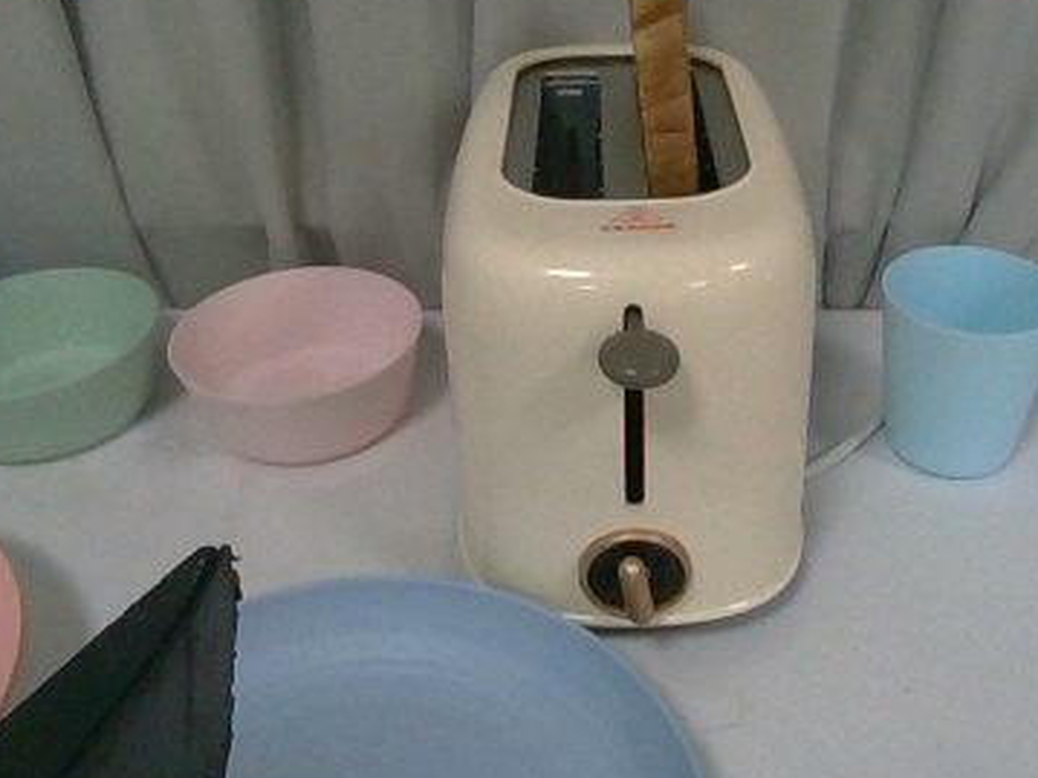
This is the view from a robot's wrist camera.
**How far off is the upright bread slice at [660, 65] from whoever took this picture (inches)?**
Somewhere near 16.4 in.

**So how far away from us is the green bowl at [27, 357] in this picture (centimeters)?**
Roughly 59.2 cm.

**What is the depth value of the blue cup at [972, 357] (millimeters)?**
The camera is 465 mm from the blue cup at [972, 357].

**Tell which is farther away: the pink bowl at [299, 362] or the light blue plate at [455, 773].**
The pink bowl is further away.

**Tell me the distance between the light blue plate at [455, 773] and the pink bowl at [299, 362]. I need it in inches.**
The distance is about 10.5 in.

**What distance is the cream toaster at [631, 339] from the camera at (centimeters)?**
That's 35.1 cm.

